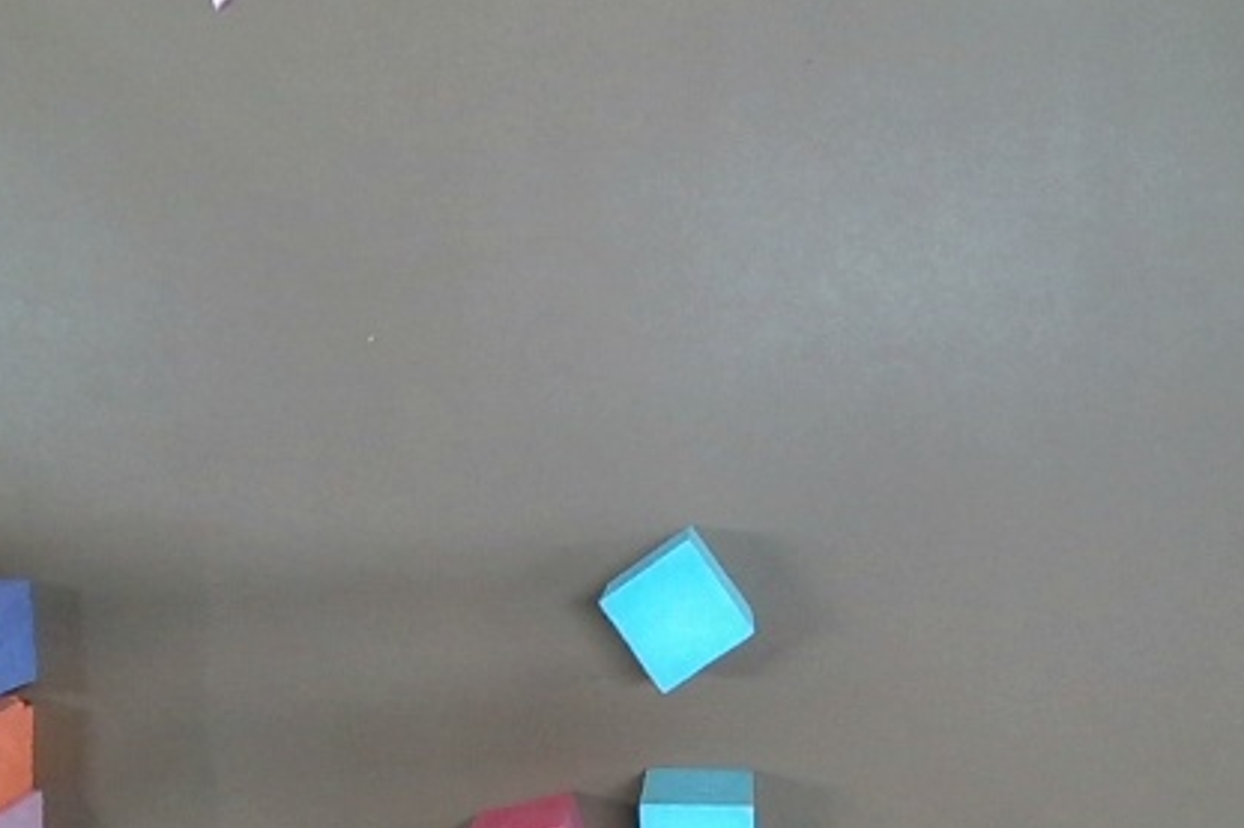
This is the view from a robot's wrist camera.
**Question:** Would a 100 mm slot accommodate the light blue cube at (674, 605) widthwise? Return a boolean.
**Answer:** True

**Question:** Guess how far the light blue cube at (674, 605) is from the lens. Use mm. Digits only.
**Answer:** 606

